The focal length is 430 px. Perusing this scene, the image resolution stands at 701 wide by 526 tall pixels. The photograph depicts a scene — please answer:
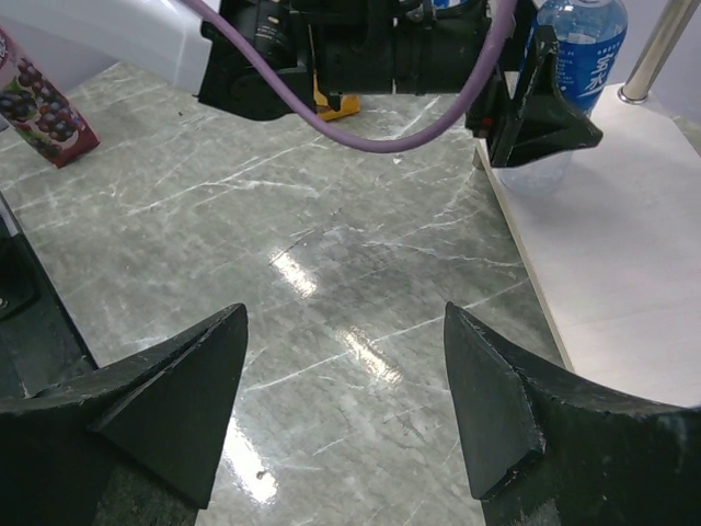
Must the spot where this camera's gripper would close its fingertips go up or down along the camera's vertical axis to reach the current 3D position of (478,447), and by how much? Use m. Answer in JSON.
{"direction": "down", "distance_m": 0.027}

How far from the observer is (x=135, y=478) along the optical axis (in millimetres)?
77

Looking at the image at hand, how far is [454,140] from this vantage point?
0.550 meters

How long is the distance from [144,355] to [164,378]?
1.4cm

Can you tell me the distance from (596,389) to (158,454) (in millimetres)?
86

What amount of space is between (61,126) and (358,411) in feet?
1.777

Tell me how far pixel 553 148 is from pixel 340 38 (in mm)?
175

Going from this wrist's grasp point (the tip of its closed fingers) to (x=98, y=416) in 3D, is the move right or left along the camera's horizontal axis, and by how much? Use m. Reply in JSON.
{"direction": "left", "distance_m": 0.036}

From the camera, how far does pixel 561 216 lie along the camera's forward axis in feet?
1.335

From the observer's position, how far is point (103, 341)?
473mm

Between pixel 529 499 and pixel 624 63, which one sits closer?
pixel 529 499

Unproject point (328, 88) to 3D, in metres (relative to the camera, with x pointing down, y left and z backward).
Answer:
(-0.123, 0.022, -0.306)

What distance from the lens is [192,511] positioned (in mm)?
103

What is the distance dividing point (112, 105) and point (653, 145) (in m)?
0.733

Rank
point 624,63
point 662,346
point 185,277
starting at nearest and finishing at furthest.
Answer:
point 662,346
point 185,277
point 624,63

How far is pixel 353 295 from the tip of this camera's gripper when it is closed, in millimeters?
315

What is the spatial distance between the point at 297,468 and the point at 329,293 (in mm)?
174

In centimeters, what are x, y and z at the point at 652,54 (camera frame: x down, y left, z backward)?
(-20.4, -29.0, -42.1)

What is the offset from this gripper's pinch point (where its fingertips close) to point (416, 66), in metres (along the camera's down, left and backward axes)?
(-0.151, -0.045, -0.143)

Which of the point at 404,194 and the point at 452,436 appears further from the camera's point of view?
the point at 404,194

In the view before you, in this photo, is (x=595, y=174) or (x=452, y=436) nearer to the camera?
(x=452, y=436)

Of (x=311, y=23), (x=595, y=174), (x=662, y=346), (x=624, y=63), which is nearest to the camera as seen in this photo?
(x=311, y=23)

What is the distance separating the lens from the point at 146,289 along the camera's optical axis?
1.632 ft

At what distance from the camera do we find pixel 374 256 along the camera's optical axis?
0.483 metres

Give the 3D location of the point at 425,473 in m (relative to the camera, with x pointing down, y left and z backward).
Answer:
(0.186, -0.058, -0.374)

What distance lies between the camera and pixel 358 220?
0.508 metres

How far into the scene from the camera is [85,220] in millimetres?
560
